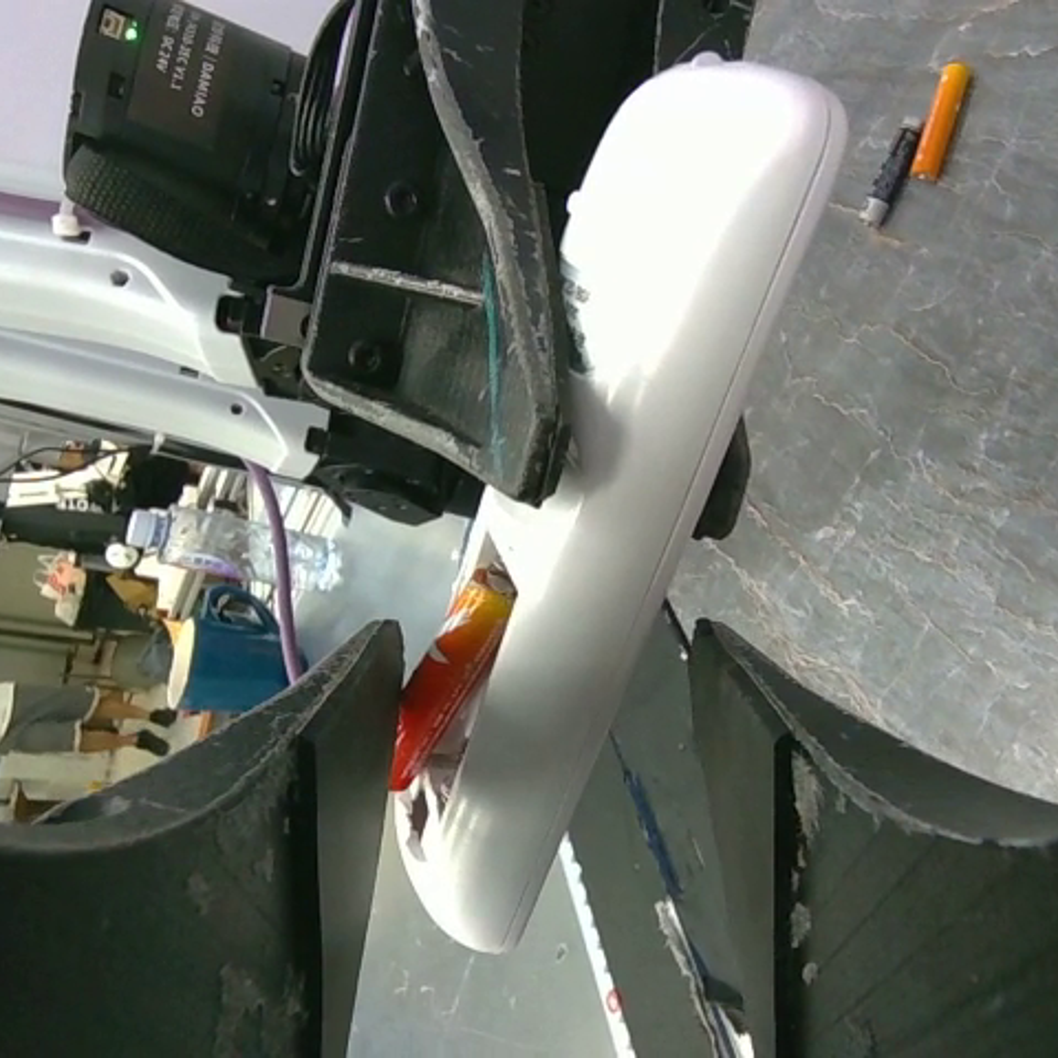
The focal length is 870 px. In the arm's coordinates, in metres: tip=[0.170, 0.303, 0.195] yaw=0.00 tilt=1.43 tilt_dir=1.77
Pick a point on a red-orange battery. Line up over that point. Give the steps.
Red-orange battery: pixel (452, 673)
Going straight down, the gripper lands at: (542, 635)
Offset right in the picture ≈ -0.005 m
Offset up in the picture ≈ -0.008 m
Picture right, in the arm's axes = (cos(yaw), sin(yaw)) = (cos(0.00), sin(0.00)) = (1.000, 0.000)
Picture up, in the arm's axes = (-sin(yaw), cos(yaw)) = (0.000, 1.000)
Move = offset right · picture right + offset up · picture up = -0.005 · (1.000, 0.000) + (-0.008) · (0.000, 1.000) = (-0.005, -0.008) m
Goal = tip + move = (0.170, 0.303) + (-0.005, -0.008) = (0.165, 0.295) m
Distance to move = √((-0.005)² + (-0.008)²) = 0.009 m
Lined up before moving (within 0.02 m)? 0.009 < 0.02, so yes
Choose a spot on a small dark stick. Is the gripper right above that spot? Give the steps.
Small dark stick: pixel (889, 179)
Going straight down, the gripper lands at: (542, 635)
Offset right in the picture ≈ -0.008 m (measured in the arm's xy plane; from this camera angle, the point appears right of the landing spot)
Offset up in the picture ≈ 0.226 m
Picture right, in the arm's axes = (cos(yaw), sin(yaw)) = (cos(0.00), sin(0.00)) = (1.000, 0.000)
Picture up, in the arm's axes = (-sin(yaw), cos(yaw)) = (0.000, 1.000)
Move = offset right · picture right + offset up · picture up = -0.008 · (1.000, 0.000) + 0.226 · (0.000, 1.000) = (-0.008, 0.226) m
Goal = tip + move = (0.170, 0.303) + (-0.008, 0.226) = (0.162, 0.529) m
Distance to move = √((-0.008)² + 0.226²) = 0.226 m
Lined up (within 0.02 m)? 0.226 ≥ 0.02, so no
